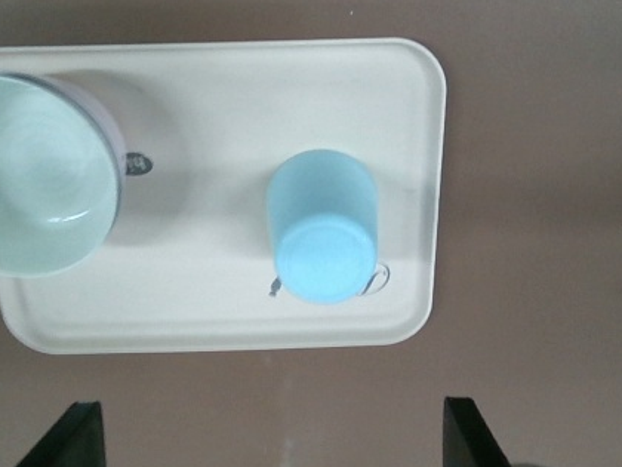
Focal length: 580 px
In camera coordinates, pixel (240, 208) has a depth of 0.387 m.
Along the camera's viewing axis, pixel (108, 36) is 0.336 m out.
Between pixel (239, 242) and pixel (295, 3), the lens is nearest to pixel (295, 3).
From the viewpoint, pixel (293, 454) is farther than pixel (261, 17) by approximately 0.156 m.
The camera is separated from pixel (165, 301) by 0.418 m.
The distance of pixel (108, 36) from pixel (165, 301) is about 0.187 m.
